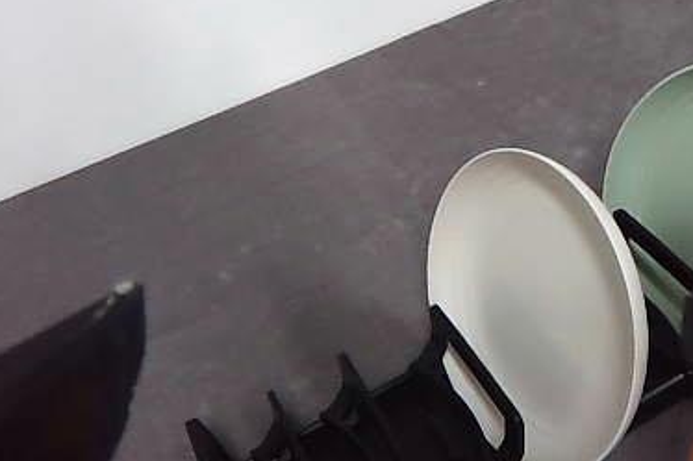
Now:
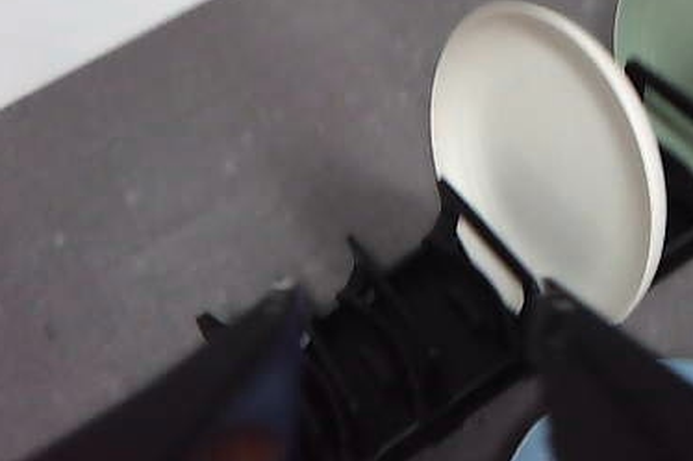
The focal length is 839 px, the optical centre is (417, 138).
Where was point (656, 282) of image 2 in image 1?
[631, 428]
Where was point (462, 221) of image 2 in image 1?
[449, 350]
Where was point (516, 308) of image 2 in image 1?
[496, 442]
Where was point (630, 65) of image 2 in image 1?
[617, 217]
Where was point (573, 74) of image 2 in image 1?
[567, 220]
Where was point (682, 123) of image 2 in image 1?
[662, 276]
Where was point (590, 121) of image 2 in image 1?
[579, 265]
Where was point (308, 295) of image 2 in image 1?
[292, 411]
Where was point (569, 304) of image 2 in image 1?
on the gripper
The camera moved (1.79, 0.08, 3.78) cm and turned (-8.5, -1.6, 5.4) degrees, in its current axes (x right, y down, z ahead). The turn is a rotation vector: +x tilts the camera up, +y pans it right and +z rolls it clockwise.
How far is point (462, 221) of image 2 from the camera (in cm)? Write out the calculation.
Same point in image 1: (449, 350)
Lens distortion: small
Corrected for the turn = (449, 350) rotated by (8.5, 1.6, -5.4) degrees = (485, 217)
Parallax in x = 485 − 462 = 23 px
Pixels from centre = 485 − 417 = 68 px
Depth = (focal length × move right − pixels from centre × move ahead) ÷ parallax = (839 × 1.79 − 68 × 3.78) ÷ 23 = (1501.81 − 257.04) ÷ 23 = 1244.77 ÷ 23 = 54.1 cm
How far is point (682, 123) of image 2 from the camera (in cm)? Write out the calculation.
Same point in image 1: (662, 276)
Lens distortion: small
Corrected for the turn = (662, 276) rotated by (8.5, 1.6, -5.4) degrees = (691, 127)
Parallax in x = 691 − 682 = 9 px, too small to triangulate
Estimated depth ≈ 55.4 cm
